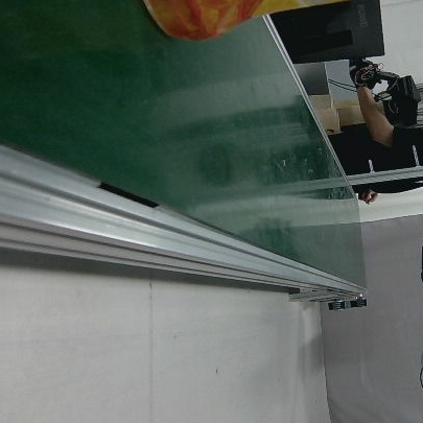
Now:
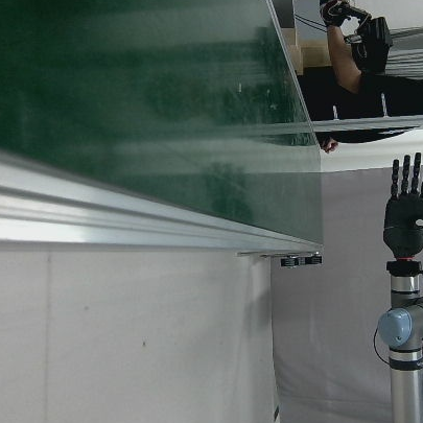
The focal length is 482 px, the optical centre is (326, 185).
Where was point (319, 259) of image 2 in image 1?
[363, 302]
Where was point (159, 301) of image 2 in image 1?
[226, 336]
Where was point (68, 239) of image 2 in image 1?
[207, 258]
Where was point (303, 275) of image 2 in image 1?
[350, 318]
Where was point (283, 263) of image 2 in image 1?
[331, 307]
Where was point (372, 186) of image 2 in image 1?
[410, 232]
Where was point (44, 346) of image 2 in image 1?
[149, 363]
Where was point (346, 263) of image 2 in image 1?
[390, 306]
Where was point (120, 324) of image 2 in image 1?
[199, 352]
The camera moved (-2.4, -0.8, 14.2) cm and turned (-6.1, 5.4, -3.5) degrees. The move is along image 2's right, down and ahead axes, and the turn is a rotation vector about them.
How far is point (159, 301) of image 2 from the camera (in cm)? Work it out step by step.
Same point in image 1: (226, 336)
Lens distortion: small
With the camera's turn undone = (226, 336) rotated by (6.1, -5.4, 3.5) degrees = (173, 277)
Disparity in y = 277 - 301 = -24 px
Pixels from centre = 277 - 185 = 92 px
Depth = (focal length · move down - pixels from centre · move ahead) / disparity = (482 · (-0.8) - 92 · 14.2) / (-24) = (-385.6 - 1306.4) / (-24) = -1692 / (-24) = 70.5 cm
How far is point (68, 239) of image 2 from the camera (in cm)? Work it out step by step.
Same point in image 1: (207, 258)
Lens distortion: small
With the camera's turn undone = (207, 258) rotated by (6.1, -5.4, 3.5) degrees = (156, 199)
Disparity in x = 156 - 68 = 88 px
Pixels from centre = 156 - 326 = -170 px
Depth = (focal length · move right - pixels from centre · move ahead) / disparity = (482 · (-2.4) - (-170) · 14.2) / 88 = (-1156.8 - (-2414)) / 88 = 1257.2 / 88 = 14.3 cm
